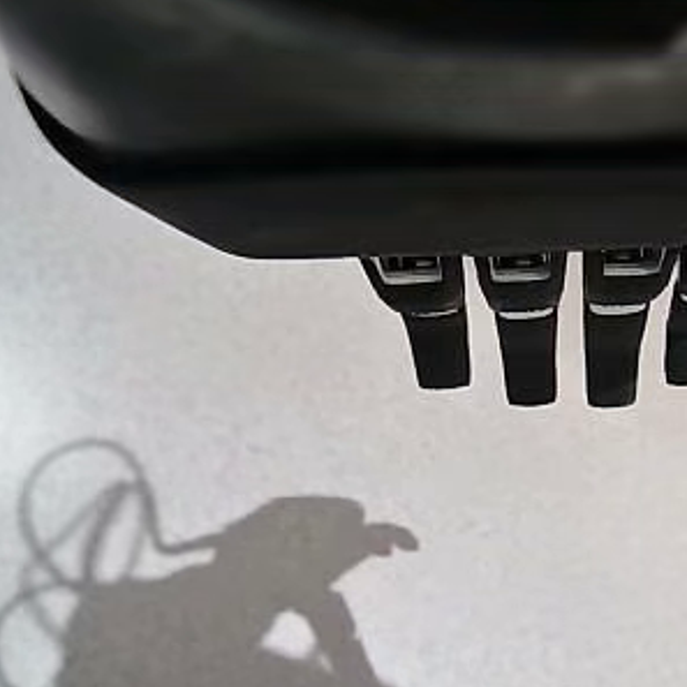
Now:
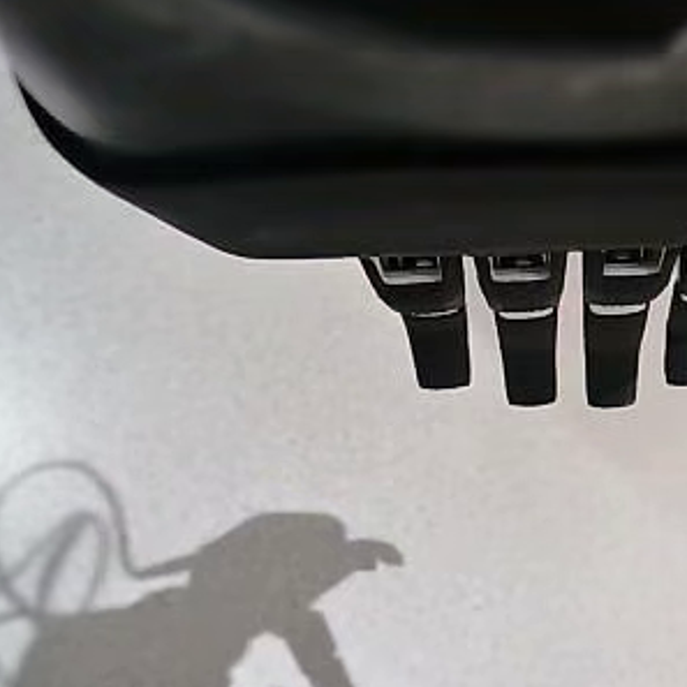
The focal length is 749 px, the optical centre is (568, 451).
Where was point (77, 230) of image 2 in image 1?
[64, 181]
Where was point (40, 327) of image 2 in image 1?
[37, 279]
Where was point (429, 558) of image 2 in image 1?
[435, 488]
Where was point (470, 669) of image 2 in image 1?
[482, 592]
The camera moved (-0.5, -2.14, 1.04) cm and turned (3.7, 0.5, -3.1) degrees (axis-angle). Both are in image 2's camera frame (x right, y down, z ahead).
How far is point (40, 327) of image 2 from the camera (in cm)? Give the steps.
In image 1: (37, 279)
Lens distortion: small
Without the rotation = (37, 279) rotated by (-3.7, -0.5, 3.1) degrees = (43, 300)
Parallax in y = 300 − 327 = -27 px
Pixels from centre = 300 − 451 = -151 px
Depth = (focal length × move down − pixels from centre × move ahead) / parallax = (749 × (-2.14) − (-151) × 1.04) / (-27) = (-1602.86 − (-157.04)) / (-27) = -1445.82 / (-27) = 53.5 cm
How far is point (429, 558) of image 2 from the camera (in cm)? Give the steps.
In image 1: (435, 488)
Lens distortion: small
Without the rotation = (435, 488) rotated by (-3.7, -0.5, 3.1) degrees = (424, 529)
Parallax in y = 529 − 558 = -29 px
Pixels from centre = 529 − 451 = 78 px
Depth = (focal length × move down − pixels from centre × move ahead) / parallax = (749 × (-2.14) − 78 × 1.04) / (-29) = (-1602.86 − 81.12) / (-29) = -1683.98 / (-29) = 58.1 cm
